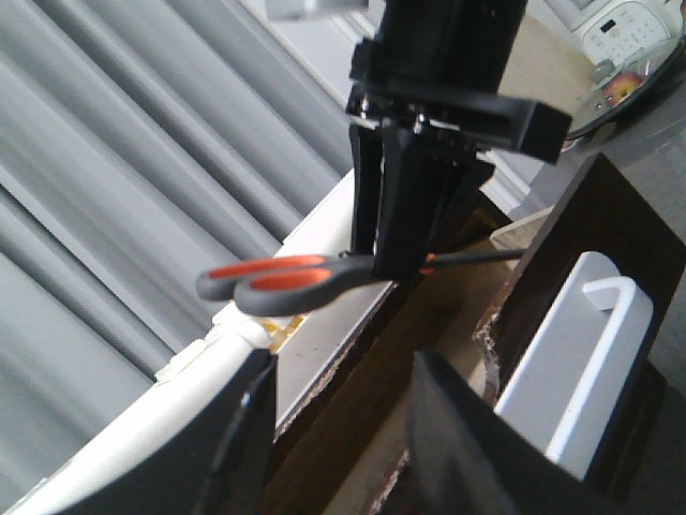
<question>The spot at x=516, y=336 or the spot at x=431, y=382, which one's closer?</question>
<answer>The spot at x=431, y=382, by the look of it.</answer>
<question>Distance from camera to the spot at x=277, y=222: does it exceed 220 centimeters? Reply YES or NO.</question>
<answer>NO</answer>
<question>I want to know how far the white U-shaped handle @ x=580, y=353 is from the camera.</question>
<answer>About 23.1 centimeters from the camera.</answer>
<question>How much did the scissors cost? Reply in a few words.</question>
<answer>Can't tell from the photo.</answer>
<question>Estimate the distance that separates the spot at x=282, y=275 and the white U-shaped handle @ x=580, y=353.</question>
<answer>Straight line: 13.3 centimeters.</answer>
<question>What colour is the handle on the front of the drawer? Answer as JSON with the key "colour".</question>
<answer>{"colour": "white"}</answer>
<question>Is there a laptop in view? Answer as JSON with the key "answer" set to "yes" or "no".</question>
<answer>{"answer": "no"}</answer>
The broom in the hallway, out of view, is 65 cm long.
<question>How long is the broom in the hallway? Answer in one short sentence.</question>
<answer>The broom in the hallway is 65 cm long.</answer>
